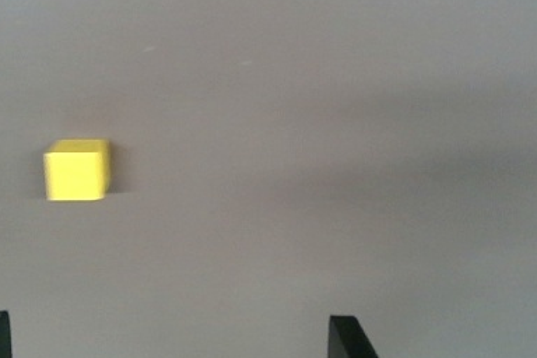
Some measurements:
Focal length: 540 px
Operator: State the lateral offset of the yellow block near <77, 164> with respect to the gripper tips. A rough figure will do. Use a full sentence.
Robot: The side offset from the fingertips to the yellow block near <77, 164> works out to 11 centimetres left.
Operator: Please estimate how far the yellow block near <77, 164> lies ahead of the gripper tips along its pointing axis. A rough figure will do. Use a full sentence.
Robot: The along-axis distance from the fingertips to the yellow block near <77, 164> works out to 36 centimetres.
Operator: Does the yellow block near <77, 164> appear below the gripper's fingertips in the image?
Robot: No.
